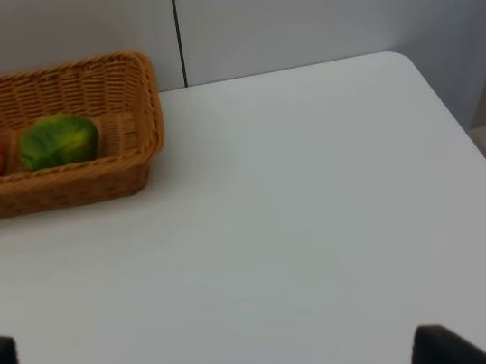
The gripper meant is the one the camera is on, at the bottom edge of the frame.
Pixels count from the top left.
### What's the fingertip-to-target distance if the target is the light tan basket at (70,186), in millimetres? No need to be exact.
The distance separating the light tan basket at (70,186) from the fingertips is 422 mm.

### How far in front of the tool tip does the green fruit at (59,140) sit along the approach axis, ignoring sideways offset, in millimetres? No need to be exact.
In the pointing direction, the distance still to close between the jaws and the green fruit at (59,140) is 420 mm.

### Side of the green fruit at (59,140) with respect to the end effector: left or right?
The green fruit at (59,140) is positioned to the gripper's left.

